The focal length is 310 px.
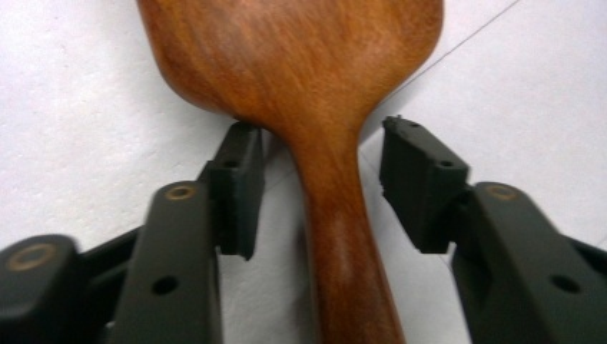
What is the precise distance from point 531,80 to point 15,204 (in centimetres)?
19.2

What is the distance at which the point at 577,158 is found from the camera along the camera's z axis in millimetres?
118

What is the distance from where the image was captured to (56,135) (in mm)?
107

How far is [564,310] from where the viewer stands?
0.143 ft

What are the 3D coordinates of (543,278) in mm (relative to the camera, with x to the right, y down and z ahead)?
(37, 17, 48)

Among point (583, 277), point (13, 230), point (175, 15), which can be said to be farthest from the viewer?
point (13, 230)

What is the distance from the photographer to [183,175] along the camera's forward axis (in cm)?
10.9

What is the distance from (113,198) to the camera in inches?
4.22

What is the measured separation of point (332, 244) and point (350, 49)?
48 mm

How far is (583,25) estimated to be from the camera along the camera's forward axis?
121 millimetres

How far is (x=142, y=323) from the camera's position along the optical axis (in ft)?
0.133

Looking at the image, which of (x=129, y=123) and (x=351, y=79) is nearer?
(x=351, y=79)

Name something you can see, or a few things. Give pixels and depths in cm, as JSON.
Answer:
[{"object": "wooden spoon", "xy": [301, 79], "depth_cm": 7.4}]

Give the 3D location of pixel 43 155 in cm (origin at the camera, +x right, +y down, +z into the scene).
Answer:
(-9.0, -0.6, 10.6)

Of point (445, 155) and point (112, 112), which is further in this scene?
point (112, 112)

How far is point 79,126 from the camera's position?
108mm

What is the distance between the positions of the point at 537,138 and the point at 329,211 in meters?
0.094

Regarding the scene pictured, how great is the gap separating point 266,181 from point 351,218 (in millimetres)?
42
